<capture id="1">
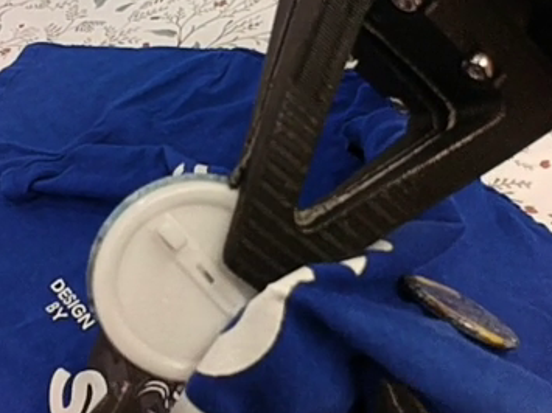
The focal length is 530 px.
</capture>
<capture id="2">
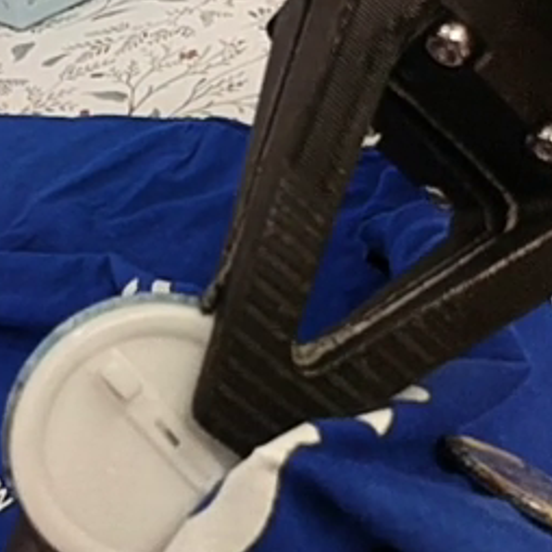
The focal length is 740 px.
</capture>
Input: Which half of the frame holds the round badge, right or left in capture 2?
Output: Left.
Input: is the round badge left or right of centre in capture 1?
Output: Left.
